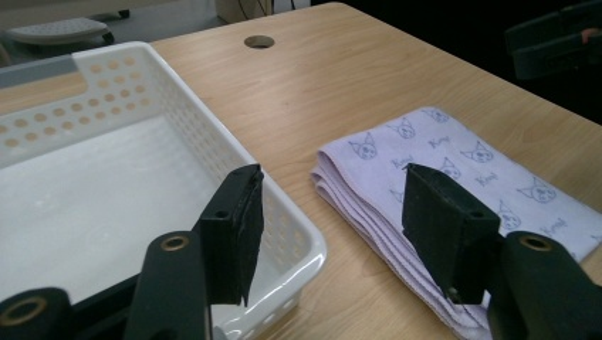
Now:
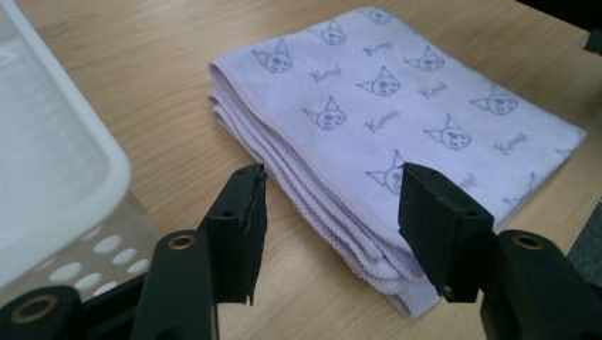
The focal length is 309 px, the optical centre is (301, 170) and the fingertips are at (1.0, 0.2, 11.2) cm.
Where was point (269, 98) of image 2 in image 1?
[363, 179]
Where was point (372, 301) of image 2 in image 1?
out of view
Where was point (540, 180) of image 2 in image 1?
[579, 259]
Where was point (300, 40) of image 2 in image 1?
[382, 133]
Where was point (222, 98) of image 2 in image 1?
[326, 176]
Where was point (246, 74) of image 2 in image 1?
[346, 160]
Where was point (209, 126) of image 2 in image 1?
[311, 196]
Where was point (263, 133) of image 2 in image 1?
[361, 207]
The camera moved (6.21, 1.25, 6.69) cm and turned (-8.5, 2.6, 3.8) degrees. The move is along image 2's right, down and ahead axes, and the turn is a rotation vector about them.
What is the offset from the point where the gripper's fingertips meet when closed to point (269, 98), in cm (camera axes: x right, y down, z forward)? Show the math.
Match in image 1: (363, 179)
Lens distortion: small
Corrected for the turn = (363, 179) rotated by (8.5, -2.6, -3.8) degrees = (348, 129)
Parallax in x = 348 - 269 = 79 px
Pixels from centre = 348 - 301 = 47 px
Depth = (focal length · move right - pixels from centre · move ahead) / parallax = (309 · 6.21 - 47 · 6.69) / 79 = (1918.89 - 314.43) / 79 = 1604.46 / 79 = 20.3 cm
Right of the camera = (x - centre x) · depth / focal length = (269 - 301) · 20.3 / 309 = -2.1 cm
Down from the camera = (y - centre y) · depth / focal length = (98 - 170) · 20.3 / 309 = -4.7 cm
From the fingertips = (right, down, depth) - fingertips = (-2.1, -4.7, 20.3) - (1.0, 0.2, 11.2) = (-3.1, -4.9, 9.1) cm
Between the fingers? no
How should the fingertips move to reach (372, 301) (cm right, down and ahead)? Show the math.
Match in image 1: out of view, so can't triangulate
Estimated depth ≈ 15.8 cm
Right of the camera = (x - centre x) · depth / focal length = (372 - 301) · 15.8 / 309 = 3.6 cm
Down from the camera = (y - centre y) · depth / focal length = (301 - 170) · 15.8 / 309 = 6.7 cm
From the fingertips = (right, down, depth) - fingertips = (3.6, 6.7, 15.8) - (1.0, 0.2, 11.2) = (2.6, 6.5, 4.6) cm
Between the fingers? no
